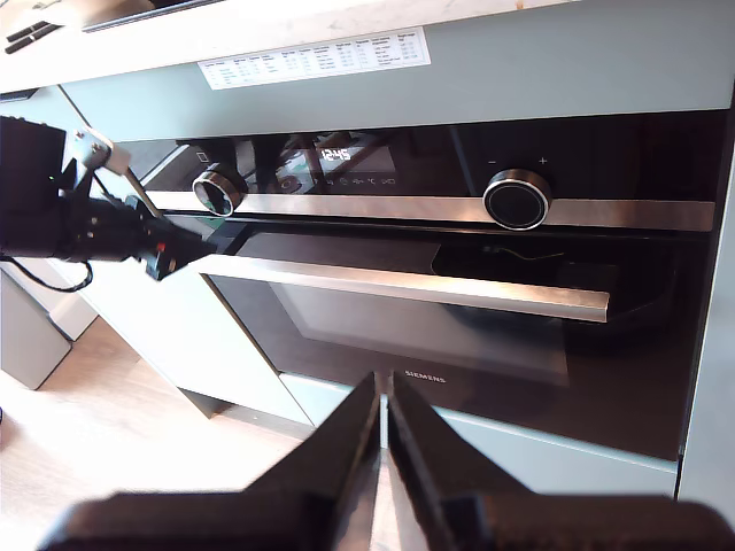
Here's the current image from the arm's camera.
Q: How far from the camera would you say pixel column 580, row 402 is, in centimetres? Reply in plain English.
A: In this image, the depth of pixel column 580, row 402 is roughly 53.2 cm.
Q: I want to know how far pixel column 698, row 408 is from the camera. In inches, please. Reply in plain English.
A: From the lens, pixel column 698, row 408 is about 17.5 in away.
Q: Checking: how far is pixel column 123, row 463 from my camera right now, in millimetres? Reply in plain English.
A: The z-distance from the camera to pixel column 123, row 463 is 1337 mm.
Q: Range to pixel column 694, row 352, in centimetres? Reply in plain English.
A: From the lens, pixel column 694, row 352 is about 41.0 cm away.
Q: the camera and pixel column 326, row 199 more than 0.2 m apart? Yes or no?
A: yes
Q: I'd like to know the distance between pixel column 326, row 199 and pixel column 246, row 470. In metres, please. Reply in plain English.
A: Pixel column 326, row 199 and pixel column 246, row 470 are 0.937 m apart.
